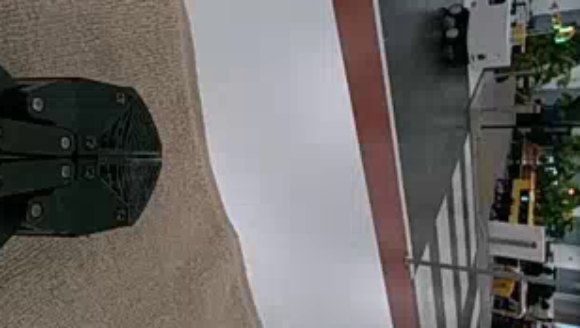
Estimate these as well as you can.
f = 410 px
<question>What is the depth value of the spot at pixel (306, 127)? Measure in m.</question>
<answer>0.40</answer>
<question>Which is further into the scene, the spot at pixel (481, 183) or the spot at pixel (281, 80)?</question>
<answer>spot at pixel (481, 183)</answer>
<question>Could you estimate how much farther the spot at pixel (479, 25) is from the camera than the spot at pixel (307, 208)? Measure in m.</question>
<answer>4.12</answer>
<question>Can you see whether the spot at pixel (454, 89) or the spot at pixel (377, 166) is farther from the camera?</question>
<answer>spot at pixel (454, 89)</answer>
